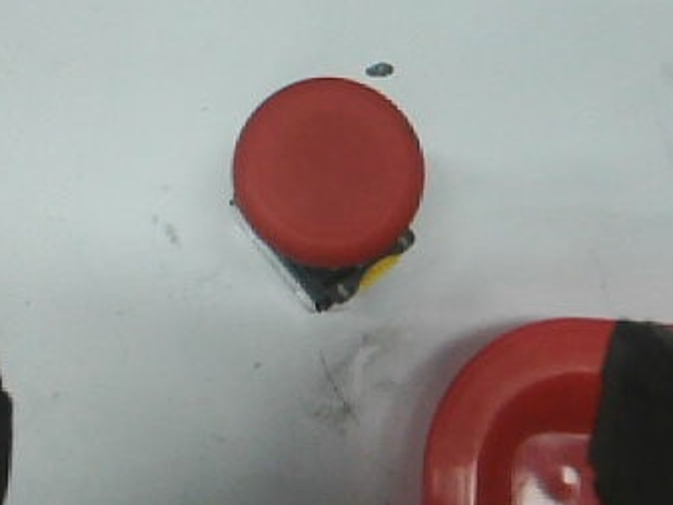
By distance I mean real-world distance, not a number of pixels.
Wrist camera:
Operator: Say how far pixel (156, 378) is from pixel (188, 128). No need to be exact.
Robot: 0.07 meters
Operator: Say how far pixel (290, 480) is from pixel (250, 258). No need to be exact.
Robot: 0.06 meters
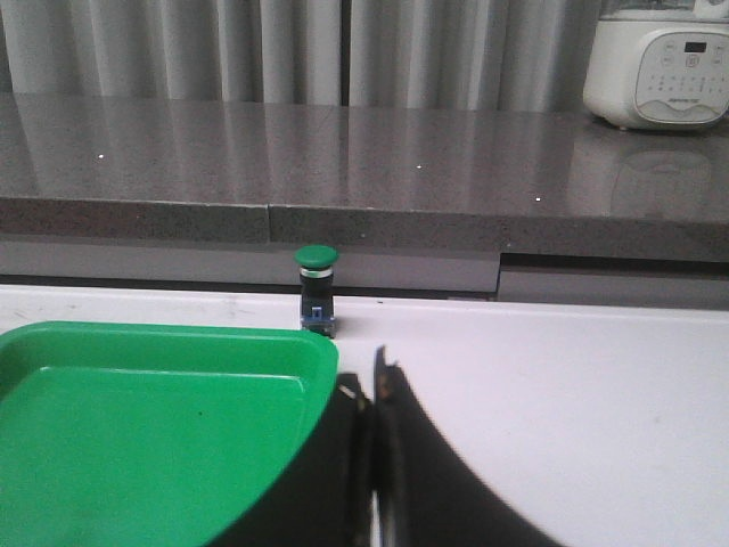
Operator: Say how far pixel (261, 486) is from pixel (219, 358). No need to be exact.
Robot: 0.13 meters
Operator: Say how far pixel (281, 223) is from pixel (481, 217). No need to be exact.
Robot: 0.19 meters
